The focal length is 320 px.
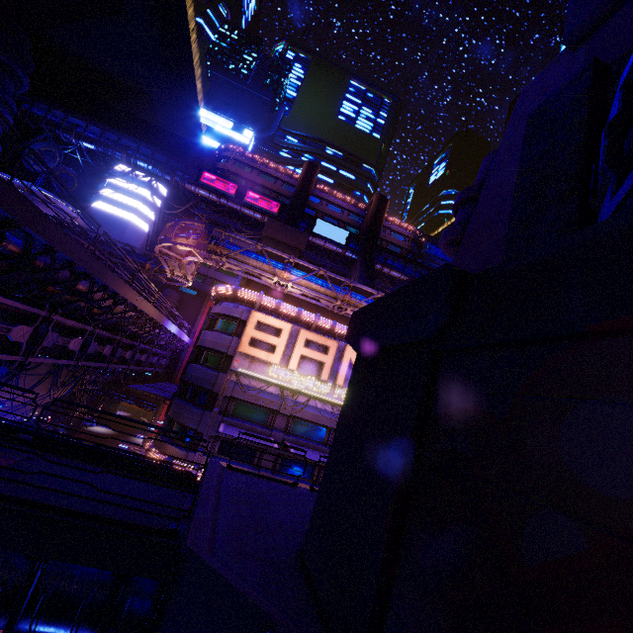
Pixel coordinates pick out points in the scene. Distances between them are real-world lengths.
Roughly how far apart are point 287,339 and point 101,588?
62.4 ft

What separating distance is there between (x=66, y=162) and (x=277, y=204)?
4012 centimetres

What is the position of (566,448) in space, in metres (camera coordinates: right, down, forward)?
(2.02, 1.07, 2.56)

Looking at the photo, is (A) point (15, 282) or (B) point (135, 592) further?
(A) point (15, 282)

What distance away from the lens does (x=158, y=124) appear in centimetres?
7800

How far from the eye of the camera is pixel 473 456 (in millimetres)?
3414

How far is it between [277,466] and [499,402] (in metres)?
24.9

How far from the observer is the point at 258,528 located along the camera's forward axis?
280 inches

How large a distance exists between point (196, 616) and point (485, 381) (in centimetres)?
549

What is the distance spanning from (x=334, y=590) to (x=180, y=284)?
34724mm

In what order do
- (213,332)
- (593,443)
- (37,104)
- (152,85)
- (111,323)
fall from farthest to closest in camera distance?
(152,85), (37,104), (213,332), (111,323), (593,443)

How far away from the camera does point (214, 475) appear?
9336 millimetres

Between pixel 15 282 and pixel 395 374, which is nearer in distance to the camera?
pixel 395 374

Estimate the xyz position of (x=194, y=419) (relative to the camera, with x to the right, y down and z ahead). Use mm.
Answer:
(-9208, 7792, 23859)

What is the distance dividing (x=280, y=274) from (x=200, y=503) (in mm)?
17832

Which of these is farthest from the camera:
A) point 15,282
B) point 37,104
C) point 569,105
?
point 37,104

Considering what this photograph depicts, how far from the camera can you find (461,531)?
3.22 m

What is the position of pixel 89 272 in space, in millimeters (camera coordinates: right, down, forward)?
(-9699, -1881, 13523)

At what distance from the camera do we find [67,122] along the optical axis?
50594 mm

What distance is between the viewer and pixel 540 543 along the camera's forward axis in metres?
2.49

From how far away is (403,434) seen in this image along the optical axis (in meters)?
4.53

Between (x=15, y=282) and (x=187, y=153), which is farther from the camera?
(x=187, y=153)
